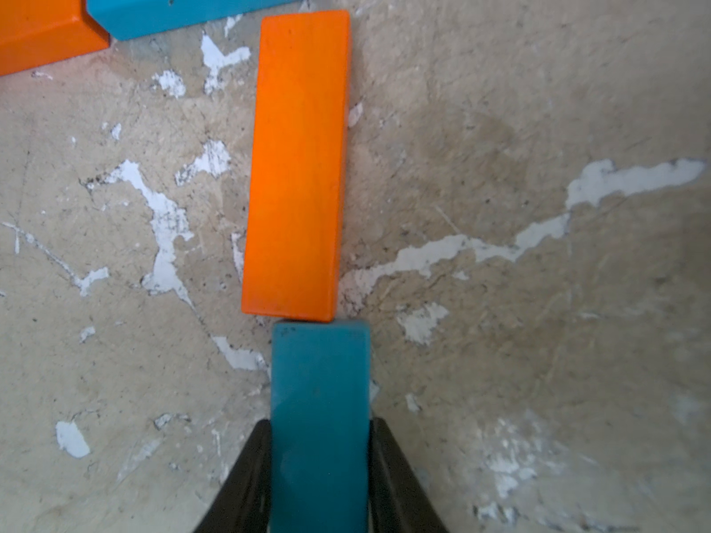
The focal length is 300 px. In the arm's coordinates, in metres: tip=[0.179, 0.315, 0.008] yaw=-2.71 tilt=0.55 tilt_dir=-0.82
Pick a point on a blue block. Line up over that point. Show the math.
Blue block: pixel (320, 378)
Where the gripper would land: (318, 437)
Error right in the picture ≈ 0.001 m
Error up in the picture ≈ 0.019 m
Picture right, in the arm's axes = (cos(yaw), sin(yaw)) = (cos(-2.71), sin(-2.71)) = (-0.908, -0.418)
Picture up, in the arm's axes = (-sin(yaw), cos(yaw)) = (0.418, -0.908)
Move = error right · picture right + error up · picture up = 0.001 · (-0.908, -0.418) + 0.019 · (0.418, -0.908) = (0.007, -0.018) m
New position = tip + move = (0.179, 0.315) + (0.007, -0.018) = (0.186, 0.297) m
Length of the move = √(0.007² + (-0.018)²) = 0.019 m
Already lined up (within 0.02 m)? 0.019 < 0.02, so yes
